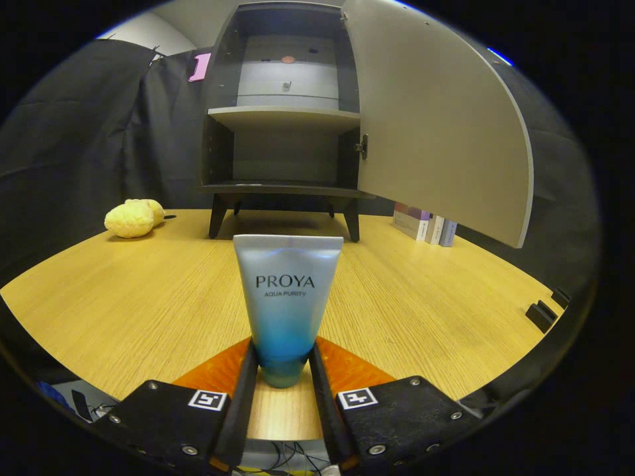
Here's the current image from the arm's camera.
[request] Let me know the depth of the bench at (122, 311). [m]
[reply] about 0.146 m
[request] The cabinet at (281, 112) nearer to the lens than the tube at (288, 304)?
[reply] no
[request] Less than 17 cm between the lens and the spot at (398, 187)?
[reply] no
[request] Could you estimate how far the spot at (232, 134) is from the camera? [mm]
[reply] about 527 mm
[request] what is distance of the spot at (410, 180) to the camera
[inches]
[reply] about 10.0 in
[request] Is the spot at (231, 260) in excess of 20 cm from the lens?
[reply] yes
